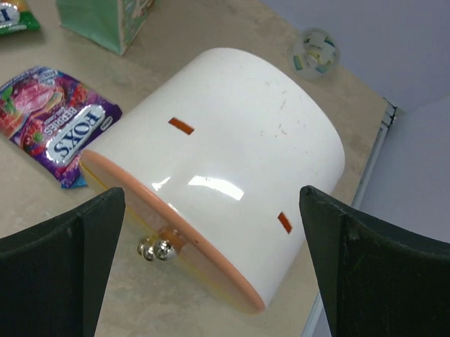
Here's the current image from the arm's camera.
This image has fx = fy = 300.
Q1. Which way should I jog the tool to line it up with the purple packet, left or right? Format: JSON
A1. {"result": "left"}

Q2. Given the gripper's current pointing direction, how far ahead of the fingertips is the purple packet in inches? Format: JSON
A2. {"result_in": 9}

